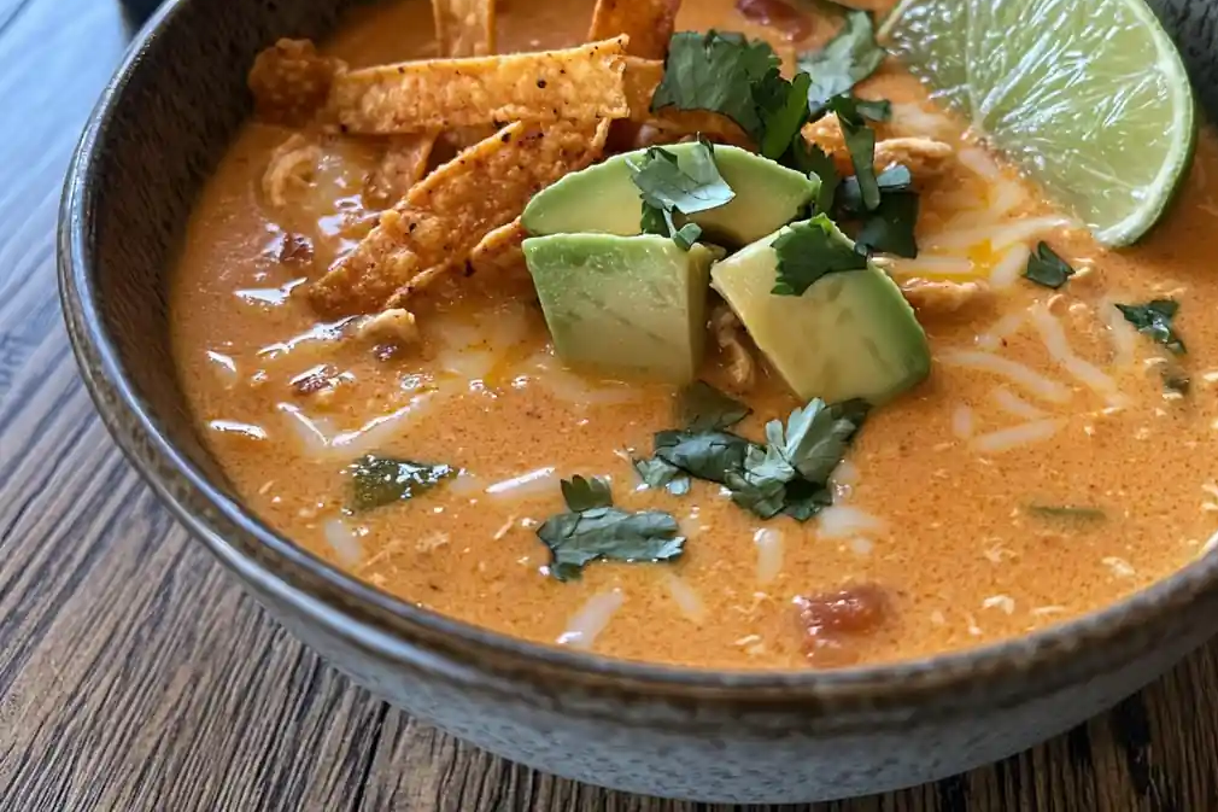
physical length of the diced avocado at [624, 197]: 1.5 inches
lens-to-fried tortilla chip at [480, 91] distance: 11.7 inches
